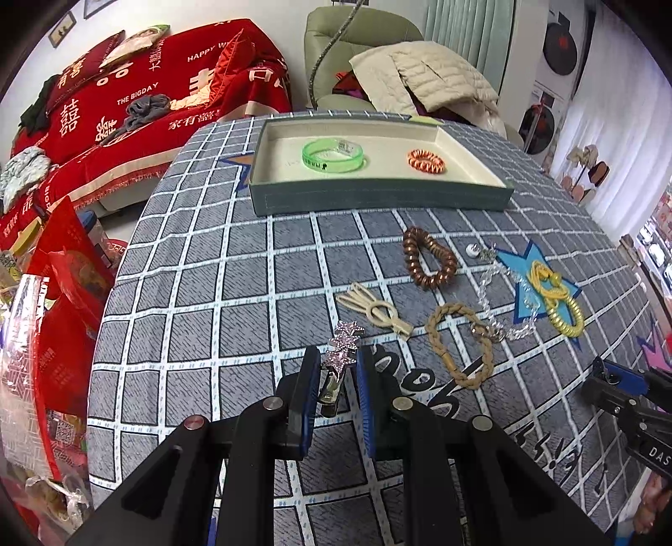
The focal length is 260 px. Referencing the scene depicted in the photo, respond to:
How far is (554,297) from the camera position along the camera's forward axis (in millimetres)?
175

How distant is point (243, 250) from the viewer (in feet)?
0.656

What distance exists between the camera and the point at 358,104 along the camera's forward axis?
2.292 ft

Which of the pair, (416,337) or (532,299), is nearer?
(416,337)

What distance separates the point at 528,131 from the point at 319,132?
1902 mm

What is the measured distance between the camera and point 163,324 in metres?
0.153

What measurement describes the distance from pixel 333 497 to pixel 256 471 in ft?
0.271

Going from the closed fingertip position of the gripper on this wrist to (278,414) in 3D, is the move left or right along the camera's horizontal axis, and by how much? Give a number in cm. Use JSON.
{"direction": "left", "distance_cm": 1.9}

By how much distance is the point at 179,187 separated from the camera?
259 millimetres

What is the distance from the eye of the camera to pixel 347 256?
0.202 meters

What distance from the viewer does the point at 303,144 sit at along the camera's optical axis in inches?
13.08

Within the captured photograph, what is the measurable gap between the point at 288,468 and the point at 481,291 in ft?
0.611

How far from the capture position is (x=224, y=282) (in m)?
0.180

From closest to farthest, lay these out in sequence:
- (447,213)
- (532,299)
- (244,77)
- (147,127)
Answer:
(532,299)
(447,213)
(244,77)
(147,127)

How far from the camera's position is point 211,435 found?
6.6 centimetres

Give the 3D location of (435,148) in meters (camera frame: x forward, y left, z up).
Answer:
(0.368, -0.162, 0.233)

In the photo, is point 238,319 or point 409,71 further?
point 409,71

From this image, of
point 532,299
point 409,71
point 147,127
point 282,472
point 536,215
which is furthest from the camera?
point 147,127

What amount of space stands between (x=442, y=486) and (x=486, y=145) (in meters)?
0.616

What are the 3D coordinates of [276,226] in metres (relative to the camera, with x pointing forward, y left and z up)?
(0.219, 0.055, 0.054)

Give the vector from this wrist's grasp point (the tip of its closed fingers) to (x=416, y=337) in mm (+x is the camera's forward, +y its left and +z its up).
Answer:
(31, -51, 2)

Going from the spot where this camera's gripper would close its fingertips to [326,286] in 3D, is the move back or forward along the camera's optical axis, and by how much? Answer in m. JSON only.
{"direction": "forward", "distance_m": 0.052}

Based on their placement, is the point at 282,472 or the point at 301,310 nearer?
the point at 282,472

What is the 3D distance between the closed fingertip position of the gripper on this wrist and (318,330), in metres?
0.035

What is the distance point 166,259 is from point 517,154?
2.307ft

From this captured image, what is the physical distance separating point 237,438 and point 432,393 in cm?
11.7

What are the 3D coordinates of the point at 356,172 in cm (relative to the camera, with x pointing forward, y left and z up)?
(28.0, -2.0, 13.4)
